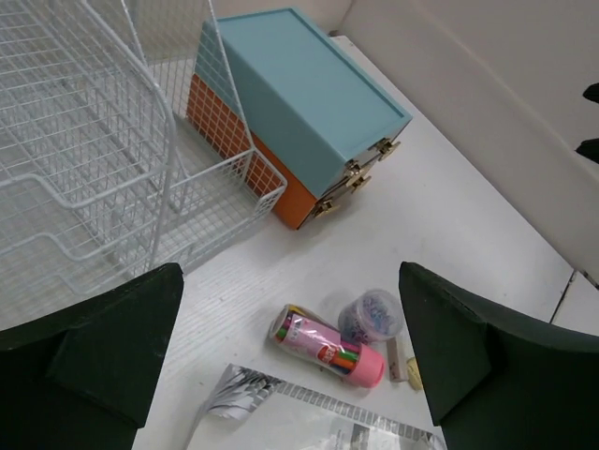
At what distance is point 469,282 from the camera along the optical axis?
57.4 centimetres

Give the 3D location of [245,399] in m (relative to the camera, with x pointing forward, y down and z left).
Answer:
(0.310, 0.144, 0.048)

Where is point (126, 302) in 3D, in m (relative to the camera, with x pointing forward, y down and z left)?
(0.106, 0.021, 0.051)

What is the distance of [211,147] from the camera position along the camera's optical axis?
512 mm

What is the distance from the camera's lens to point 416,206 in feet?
2.05

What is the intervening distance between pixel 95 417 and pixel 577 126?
2.586ft

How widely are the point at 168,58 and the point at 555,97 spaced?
66.2 centimetres

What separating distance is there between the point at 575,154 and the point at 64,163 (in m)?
0.80

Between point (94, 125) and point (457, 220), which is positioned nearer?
point (94, 125)

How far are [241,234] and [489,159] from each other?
1.863 feet

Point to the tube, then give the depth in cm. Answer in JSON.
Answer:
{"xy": [328, 347], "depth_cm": 38.5}

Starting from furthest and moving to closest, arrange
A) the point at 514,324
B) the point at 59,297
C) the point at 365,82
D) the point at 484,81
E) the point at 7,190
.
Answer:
the point at 484,81 → the point at 365,82 → the point at 7,190 → the point at 59,297 → the point at 514,324

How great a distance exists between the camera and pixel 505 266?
25.01 inches

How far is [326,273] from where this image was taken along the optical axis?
0.48 meters

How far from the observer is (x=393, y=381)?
0.43m

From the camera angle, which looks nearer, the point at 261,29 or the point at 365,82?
the point at 261,29

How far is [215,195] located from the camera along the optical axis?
0.47 metres

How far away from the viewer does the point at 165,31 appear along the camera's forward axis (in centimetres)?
55.5
